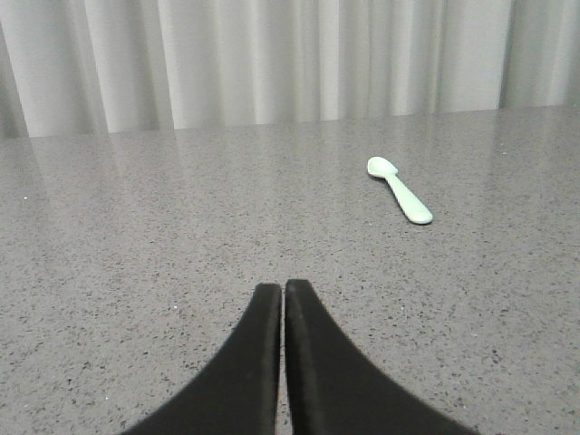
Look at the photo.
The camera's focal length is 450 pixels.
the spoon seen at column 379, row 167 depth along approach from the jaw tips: 397 mm.
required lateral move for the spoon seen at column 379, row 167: Right.
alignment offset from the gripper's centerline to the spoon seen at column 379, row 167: Right by 123 mm, down by 86 mm.
